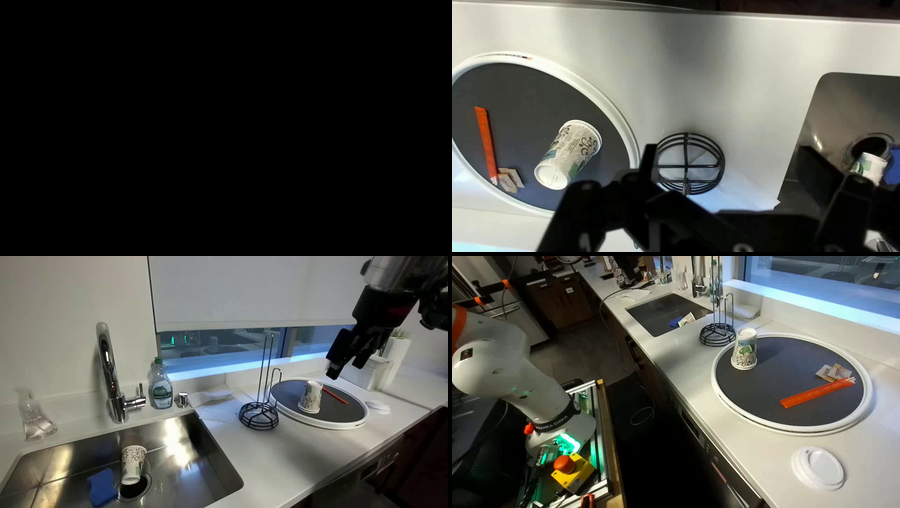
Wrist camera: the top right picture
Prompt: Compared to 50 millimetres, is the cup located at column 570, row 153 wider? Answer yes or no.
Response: Yes.

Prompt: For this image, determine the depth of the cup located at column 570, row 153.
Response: Roughly 472 millimetres.

